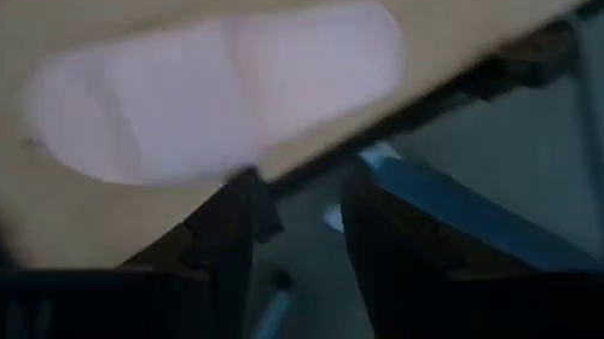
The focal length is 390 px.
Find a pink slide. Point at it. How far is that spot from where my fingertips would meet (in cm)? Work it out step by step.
Where the fingertips would meet: pixel (297, 193), depth ≈ 11.0 cm
Pink slide: pixel (216, 92), depth ≈ 28.3 cm
Ahead = object depth - fingertip depth = 28.3 - 11.0 = 17.3 cm
Right of the fingertips ≈ -4.2 cm
Down from the fingertips ≈ -4.3 cm
Total distance = √(ahead² + right² + down²) = √(17.3² + (-4.2)² + (-4.3)²) = 18.3 cm
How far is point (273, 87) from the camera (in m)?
0.274
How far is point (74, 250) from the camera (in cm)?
28.0
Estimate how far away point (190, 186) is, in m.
0.297
